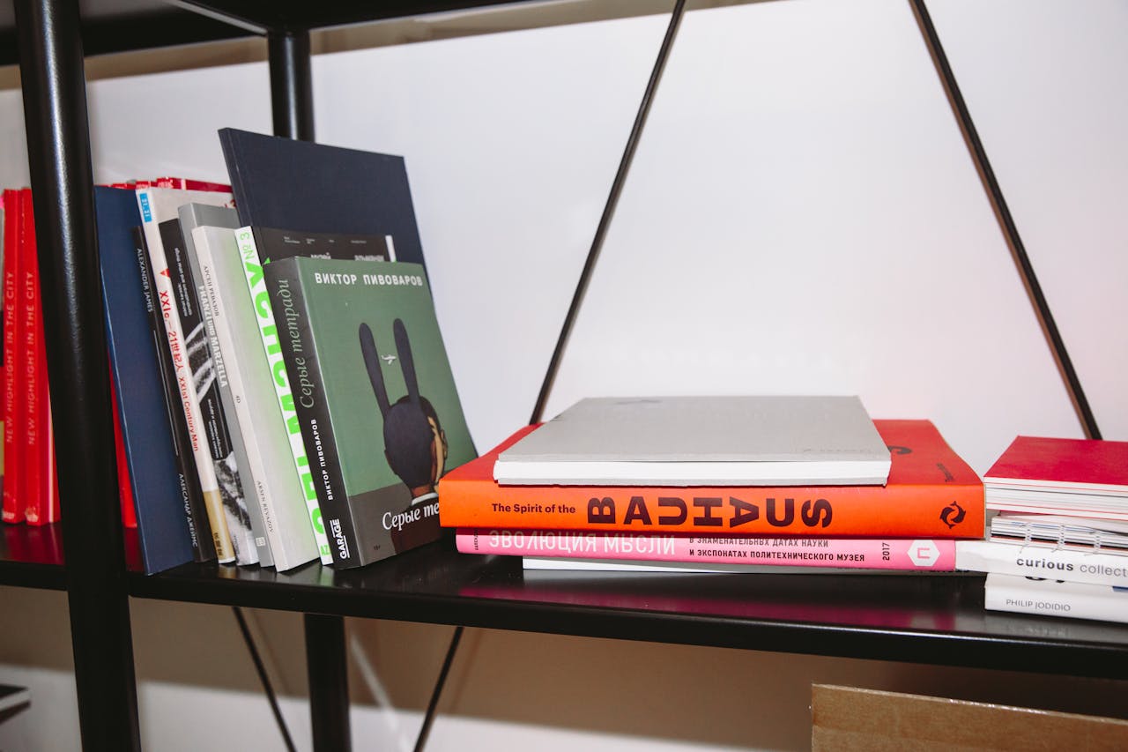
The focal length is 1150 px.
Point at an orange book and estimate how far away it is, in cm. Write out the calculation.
Position in the image: (741, 510)
Edges: (439, 506), (980, 493)
Span in pixels = √((980 − 439)² + (506 − 493)²) = 541 px
Real span ≈ 29.1 cm
Distance = focal length × real span / span in pixels = 1150 × 29.1 / 541 = 61.9 cm
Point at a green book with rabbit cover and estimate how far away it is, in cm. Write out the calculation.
Position in the image: (369, 400)
Edges: (342, 262), (398, 551)
Span in pixels = √((398 − 342)² + (551 − 262)²) = 294 px
Real span ≈ 17.9 cm
Distance = focal length × real span / span in pixels = 1150 × 17.9 / 294 = 70.0 cm
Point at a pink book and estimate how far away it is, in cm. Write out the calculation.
Position in the image: (716, 547)
Edges: (455, 541), (952, 554)
Span in pixels = √((952 − 455)² + (554 − 541)²) = 497 px
Real span ≈ 27.5 cm
Distance = focal length × real span / span in pixels = 1150 × 27.5 / 497 = 63.6 cm
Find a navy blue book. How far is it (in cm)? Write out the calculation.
Position in the image: (141, 390)
Edges: (107, 188), (168, 567)
Span in pixels = √((168 − 107)² + (567 − 188)²) = 384 px
Real span ≈ 23.2 cm
Distance = focal length × real span / span in pixels = 1150 × 23.2 / 384 = 69.5 cm
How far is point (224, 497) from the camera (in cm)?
69.6
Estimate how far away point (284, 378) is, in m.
0.679
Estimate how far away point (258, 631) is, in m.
0.975
